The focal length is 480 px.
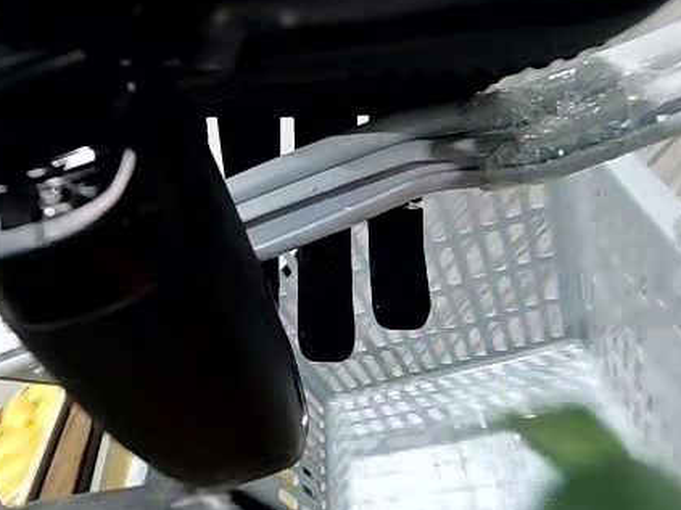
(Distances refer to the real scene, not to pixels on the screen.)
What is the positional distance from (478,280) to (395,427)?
127 mm

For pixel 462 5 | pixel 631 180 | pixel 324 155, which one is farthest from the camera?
pixel 631 180

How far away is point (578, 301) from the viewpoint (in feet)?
1.17

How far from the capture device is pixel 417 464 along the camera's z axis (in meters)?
0.35

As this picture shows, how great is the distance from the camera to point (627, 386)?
1.076 feet

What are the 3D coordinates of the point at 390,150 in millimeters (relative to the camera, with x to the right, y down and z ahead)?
(10, -23, 107)

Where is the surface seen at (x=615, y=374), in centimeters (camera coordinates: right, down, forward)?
(17.8, 7.8, 34.1)

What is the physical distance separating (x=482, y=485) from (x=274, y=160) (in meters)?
0.33

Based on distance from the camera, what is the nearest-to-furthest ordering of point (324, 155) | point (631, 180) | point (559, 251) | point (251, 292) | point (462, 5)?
point (462, 5), point (251, 292), point (324, 155), point (631, 180), point (559, 251)

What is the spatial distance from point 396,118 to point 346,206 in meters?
0.02

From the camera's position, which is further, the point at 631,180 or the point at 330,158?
the point at 631,180

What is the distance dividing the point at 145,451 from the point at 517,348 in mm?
362

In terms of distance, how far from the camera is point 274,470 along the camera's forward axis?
10.4 cm

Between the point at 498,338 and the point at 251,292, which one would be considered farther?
the point at 498,338

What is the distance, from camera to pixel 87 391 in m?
0.07

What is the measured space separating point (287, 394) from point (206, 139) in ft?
0.16

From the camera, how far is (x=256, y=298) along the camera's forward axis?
0.249 ft

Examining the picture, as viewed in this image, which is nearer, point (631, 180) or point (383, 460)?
point (631, 180)

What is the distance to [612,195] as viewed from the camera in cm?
25.6

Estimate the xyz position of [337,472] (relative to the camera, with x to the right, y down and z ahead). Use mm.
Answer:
(-3, 160, 358)

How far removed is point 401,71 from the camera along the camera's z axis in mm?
64

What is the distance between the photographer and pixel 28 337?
0.06m

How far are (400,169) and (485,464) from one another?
1.014 ft
